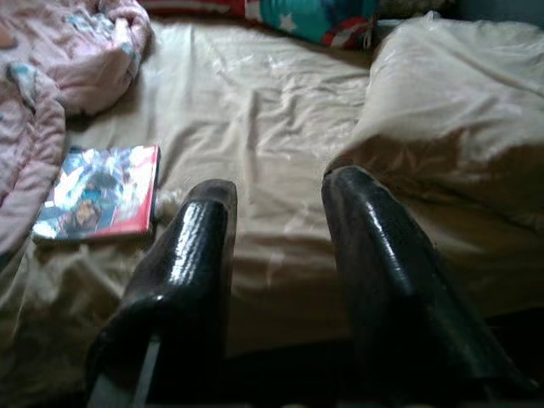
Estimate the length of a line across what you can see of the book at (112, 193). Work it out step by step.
Physical size ≈ 15.7 cm
Endpoints: (48, 195), (154, 193)
Size in the image = √((154 − 48)² + (195 − 193)²) = 106 px
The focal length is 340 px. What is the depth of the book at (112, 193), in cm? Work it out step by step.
Distance = focal length × physical size ÷ size in the image = 340 × 15.7 ÷ 106 = 50.4 cm
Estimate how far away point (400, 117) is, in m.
0.547
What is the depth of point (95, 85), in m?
0.703
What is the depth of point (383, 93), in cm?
65.3
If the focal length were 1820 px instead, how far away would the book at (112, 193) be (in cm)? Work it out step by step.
Distance = focal length × physical size ÷ size in the image = 1820 × 15.7 ÷ 106 = 269.6 cm
